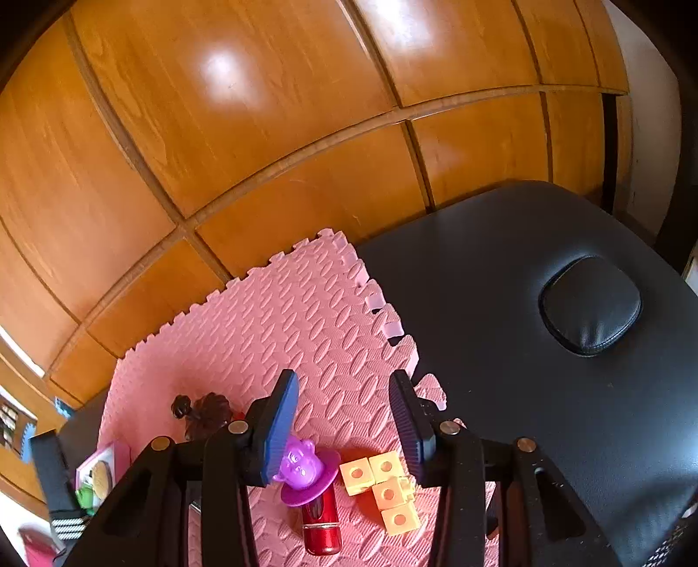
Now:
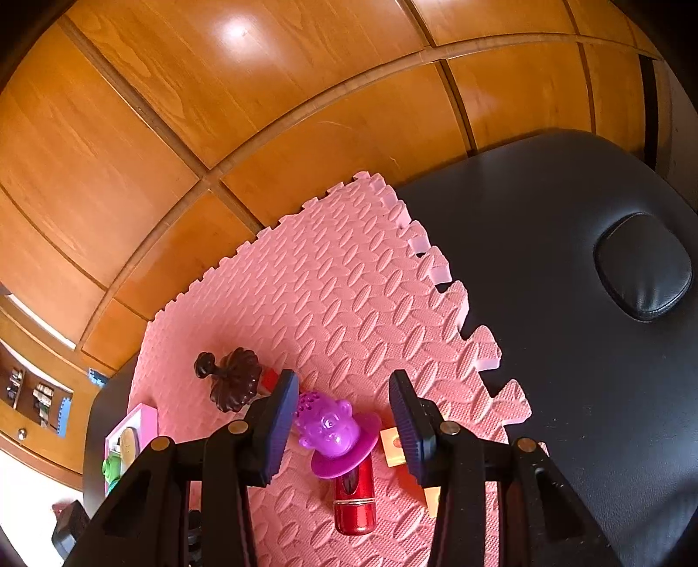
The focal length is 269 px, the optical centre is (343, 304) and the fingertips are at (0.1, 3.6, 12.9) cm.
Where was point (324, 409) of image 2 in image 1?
[291, 445]
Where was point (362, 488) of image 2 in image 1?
[327, 514]
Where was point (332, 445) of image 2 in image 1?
[298, 477]
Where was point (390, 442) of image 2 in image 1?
[349, 474]
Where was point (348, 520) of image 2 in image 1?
[317, 542]
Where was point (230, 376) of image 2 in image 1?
[203, 418]
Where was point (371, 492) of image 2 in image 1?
[336, 518]
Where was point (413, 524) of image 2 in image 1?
[376, 545]
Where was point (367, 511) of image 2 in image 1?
[333, 534]
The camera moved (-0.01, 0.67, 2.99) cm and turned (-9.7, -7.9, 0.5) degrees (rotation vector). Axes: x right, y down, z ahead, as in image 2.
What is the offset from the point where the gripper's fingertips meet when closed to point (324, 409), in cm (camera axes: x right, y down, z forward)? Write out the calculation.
Same point in image 1: (291, 445)
Lens distortion: too large to triangulate
Depth: about 14.8 cm
Right of the camera: about -1.1 cm
Down from the camera: about 6.1 cm
Offset = (right, down, depth) - fingertips = (-1.1, 6.1, 14.8) - (0.1, 3.6, 12.9) = (-1.2, 2.5, 1.9) cm
Between the fingers? no
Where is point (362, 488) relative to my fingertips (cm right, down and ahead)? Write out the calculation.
Same point in image 1: (327, 514)
Lens distortion: too large to triangulate
Depth: about 13.5 cm
Right of the camera: about 1.1 cm
Down from the camera: about 11.1 cm
Offset = (right, down, depth) - fingertips = (1.1, 11.1, 13.5) - (0.1, 3.6, 12.9) = (1.0, 7.5, 0.6) cm
Between the fingers? no
